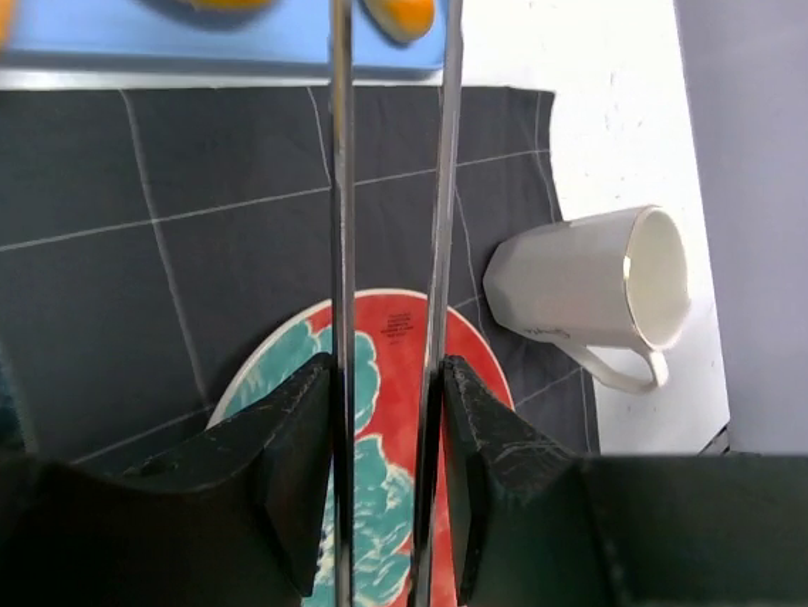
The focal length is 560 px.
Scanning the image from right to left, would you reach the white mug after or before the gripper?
before
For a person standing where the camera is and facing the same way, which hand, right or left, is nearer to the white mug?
right
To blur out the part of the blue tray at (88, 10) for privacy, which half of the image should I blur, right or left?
left
